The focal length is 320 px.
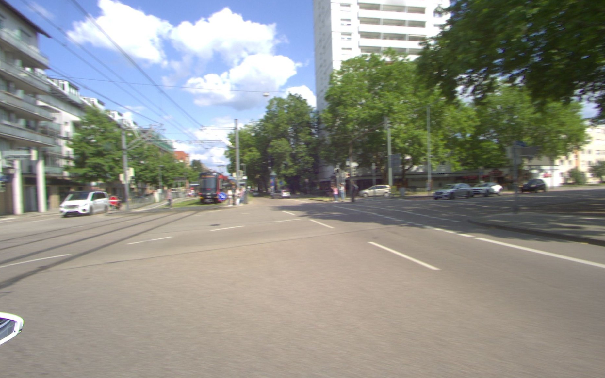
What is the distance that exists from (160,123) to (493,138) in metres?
57.8

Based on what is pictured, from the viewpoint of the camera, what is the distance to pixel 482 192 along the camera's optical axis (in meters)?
32.7

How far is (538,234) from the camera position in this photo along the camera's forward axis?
953cm

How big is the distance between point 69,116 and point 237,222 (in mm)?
47826

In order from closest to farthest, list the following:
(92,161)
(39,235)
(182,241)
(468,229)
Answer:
(182,241)
(468,229)
(39,235)
(92,161)

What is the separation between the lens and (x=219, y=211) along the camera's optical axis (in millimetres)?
22151

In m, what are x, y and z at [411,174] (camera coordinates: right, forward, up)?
(22.84, 66.86, 2.86)

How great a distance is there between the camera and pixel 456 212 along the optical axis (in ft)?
57.3

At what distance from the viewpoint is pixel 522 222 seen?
461 inches

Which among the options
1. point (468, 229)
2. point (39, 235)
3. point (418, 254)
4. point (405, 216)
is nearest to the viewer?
point (418, 254)

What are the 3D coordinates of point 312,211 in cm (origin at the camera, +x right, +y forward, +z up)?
(59, 1941, -132)

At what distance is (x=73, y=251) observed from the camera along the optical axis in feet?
27.5

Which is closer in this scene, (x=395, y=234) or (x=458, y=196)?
(x=395, y=234)

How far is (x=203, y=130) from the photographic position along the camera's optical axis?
102ft

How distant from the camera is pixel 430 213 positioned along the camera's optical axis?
16746mm

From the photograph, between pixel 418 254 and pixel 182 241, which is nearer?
pixel 418 254

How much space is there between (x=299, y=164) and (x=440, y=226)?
210 ft

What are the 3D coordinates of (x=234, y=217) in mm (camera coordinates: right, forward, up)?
(-3555, 16840, -1441)

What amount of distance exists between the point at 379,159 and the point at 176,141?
34938 millimetres

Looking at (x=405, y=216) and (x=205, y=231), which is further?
(x=405, y=216)

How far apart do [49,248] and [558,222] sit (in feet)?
53.3

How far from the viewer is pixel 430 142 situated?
137ft

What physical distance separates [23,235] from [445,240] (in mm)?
15270
